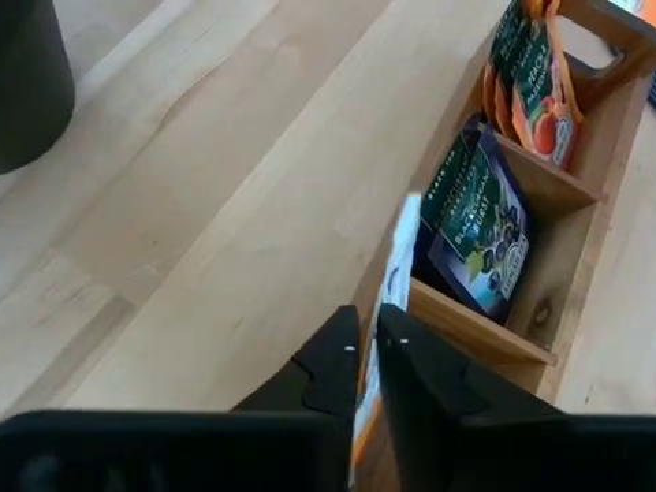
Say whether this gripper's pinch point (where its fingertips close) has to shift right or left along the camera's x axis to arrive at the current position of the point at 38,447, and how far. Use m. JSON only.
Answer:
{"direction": "left", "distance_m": 0.033}

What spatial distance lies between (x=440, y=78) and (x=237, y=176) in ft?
0.427

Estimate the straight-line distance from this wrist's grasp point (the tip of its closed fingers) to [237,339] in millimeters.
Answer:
103

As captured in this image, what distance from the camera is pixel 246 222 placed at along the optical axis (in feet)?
0.693

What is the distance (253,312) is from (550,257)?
13.9 centimetres

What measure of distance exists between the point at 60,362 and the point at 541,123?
0.237 m

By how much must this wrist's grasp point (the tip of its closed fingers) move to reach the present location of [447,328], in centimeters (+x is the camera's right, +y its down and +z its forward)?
(3.9, 1.3, 6.9)

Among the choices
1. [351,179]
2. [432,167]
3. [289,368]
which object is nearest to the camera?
[289,368]

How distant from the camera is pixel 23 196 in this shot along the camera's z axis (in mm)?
196

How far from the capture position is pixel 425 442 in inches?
2.78

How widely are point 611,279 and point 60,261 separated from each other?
0.275 meters

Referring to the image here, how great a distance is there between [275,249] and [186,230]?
42mm

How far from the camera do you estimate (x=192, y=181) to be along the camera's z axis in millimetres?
212

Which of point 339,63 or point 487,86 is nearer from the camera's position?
point 487,86

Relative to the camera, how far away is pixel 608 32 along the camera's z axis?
20.9 centimetres

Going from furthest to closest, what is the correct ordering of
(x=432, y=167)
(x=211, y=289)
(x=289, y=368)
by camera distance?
(x=211, y=289), (x=432, y=167), (x=289, y=368)

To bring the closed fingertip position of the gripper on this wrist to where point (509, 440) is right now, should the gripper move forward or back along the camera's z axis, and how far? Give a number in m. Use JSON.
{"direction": "back", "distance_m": 0.065}

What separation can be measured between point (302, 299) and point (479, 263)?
0.262 ft

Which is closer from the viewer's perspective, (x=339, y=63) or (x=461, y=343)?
(x=461, y=343)

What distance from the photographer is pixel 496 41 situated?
187 millimetres

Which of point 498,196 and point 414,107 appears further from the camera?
point 414,107

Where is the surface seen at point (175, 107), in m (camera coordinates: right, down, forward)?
(-0.076, -0.069, 0.220)

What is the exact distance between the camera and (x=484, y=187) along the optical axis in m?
0.183

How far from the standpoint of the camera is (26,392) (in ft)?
0.579

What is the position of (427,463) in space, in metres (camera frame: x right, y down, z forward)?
(0.016, 0.035, 0.070)

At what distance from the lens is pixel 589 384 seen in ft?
0.721

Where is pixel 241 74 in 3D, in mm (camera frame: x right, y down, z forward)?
(-46, -90, 232)
